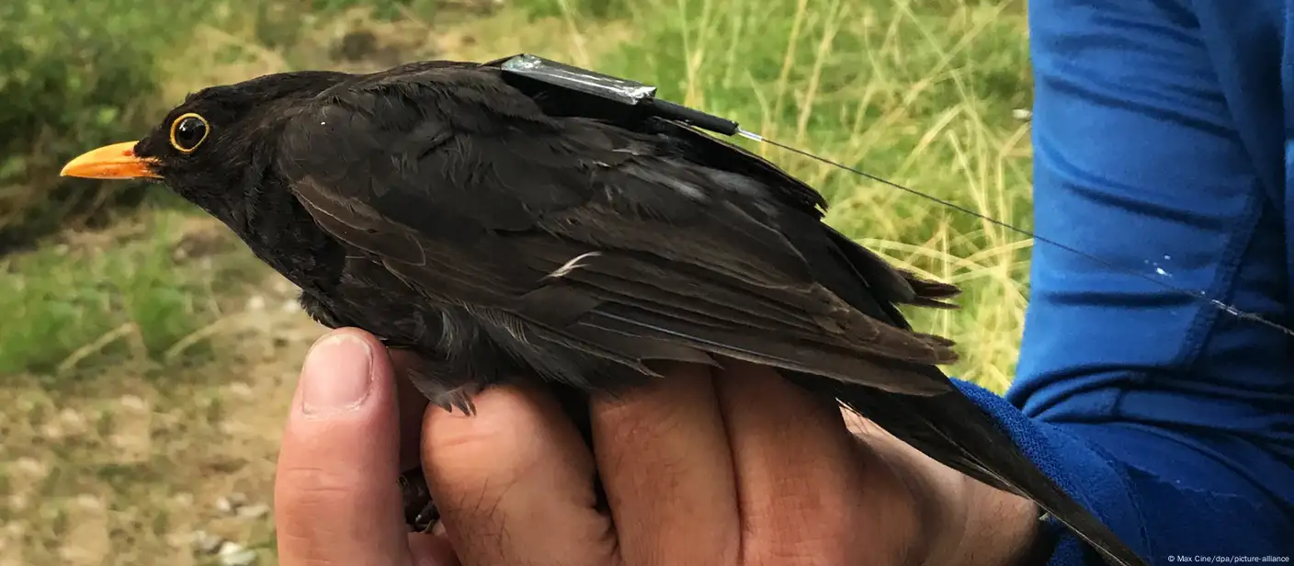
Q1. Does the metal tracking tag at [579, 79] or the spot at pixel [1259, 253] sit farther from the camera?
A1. For the metal tracking tag at [579, 79] versus the spot at pixel [1259, 253], the deeper object is the spot at pixel [1259, 253].

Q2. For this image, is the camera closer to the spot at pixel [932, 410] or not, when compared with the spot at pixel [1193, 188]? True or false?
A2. True.

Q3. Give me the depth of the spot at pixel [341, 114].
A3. Seen from the camera, the spot at pixel [341, 114] lies at a depth of 24.7 centimetres.

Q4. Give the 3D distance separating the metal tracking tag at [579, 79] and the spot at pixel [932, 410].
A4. The 3D distance between the metal tracking tag at [579, 79] and the spot at pixel [932, 410] comes to 8.8 centimetres.

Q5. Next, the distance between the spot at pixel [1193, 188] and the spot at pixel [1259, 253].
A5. The real-world distance between the spot at pixel [1193, 188] and the spot at pixel [1259, 253] is approximately 2.1 centimetres.

